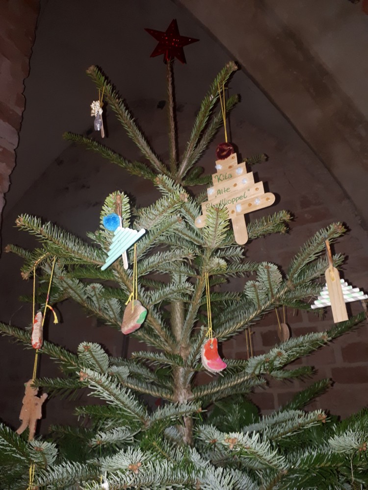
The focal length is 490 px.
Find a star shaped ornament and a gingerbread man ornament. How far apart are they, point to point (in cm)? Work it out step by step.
Star shaped ornament: pixel (170, 42), depth ≈ 117.9 cm
Gingerbread man ornament: pixel (31, 409), depth ≈ 84.3 cm
Offset across the image ≈ 81.2 cm
Depth offset = 117.9 - 84.3 = 33.6 cm
Straight-line distance = √(offset across the image² + depth offset²) = √(81.2² + 33.6²) = 87.9 cm
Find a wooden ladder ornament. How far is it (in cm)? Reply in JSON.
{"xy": [235, 195], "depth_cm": 80.0}
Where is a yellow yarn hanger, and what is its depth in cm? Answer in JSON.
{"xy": [208, 308], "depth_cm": 82.4}
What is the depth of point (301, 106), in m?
1.111
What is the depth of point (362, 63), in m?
0.968
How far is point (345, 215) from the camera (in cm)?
136.2
